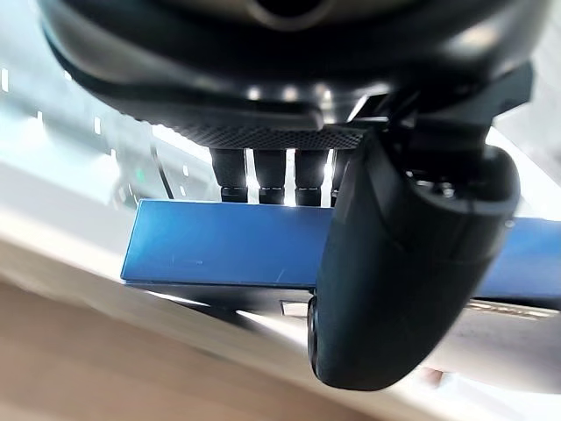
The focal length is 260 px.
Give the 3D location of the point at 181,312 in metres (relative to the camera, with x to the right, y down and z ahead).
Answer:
(-0.069, 0.055, 0.163)

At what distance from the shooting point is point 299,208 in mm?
109

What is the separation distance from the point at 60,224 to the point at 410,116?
21.3cm

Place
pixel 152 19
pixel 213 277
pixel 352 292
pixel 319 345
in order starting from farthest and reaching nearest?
1. pixel 213 277
2. pixel 319 345
3. pixel 352 292
4. pixel 152 19

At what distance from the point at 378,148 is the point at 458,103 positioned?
1.5 centimetres

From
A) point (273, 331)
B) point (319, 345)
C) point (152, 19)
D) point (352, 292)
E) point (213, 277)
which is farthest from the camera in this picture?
point (273, 331)

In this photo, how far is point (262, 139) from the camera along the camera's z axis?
81 millimetres

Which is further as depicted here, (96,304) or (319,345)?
(96,304)

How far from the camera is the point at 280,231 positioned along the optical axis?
0.358ft

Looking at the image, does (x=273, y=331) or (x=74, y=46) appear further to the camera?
(x=273, y=331)

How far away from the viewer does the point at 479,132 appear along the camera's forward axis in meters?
0.047

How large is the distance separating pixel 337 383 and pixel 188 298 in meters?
0.080

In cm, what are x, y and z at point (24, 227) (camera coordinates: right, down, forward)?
(-16.5, 0.2, 15.9)

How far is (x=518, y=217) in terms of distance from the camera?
4.28 inches

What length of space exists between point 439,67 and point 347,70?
0.015 meters

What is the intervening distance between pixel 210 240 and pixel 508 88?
4.01 inches

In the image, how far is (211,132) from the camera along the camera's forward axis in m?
0.075

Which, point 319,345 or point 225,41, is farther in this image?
point 319,345

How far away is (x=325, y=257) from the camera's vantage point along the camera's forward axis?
7.2 centimetres

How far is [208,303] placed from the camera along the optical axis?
0.135 metres

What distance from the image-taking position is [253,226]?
111mm

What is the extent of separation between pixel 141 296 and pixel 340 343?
13.5 centimetres

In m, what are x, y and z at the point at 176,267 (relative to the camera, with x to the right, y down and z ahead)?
(-0.048, 0.018, 0.108)
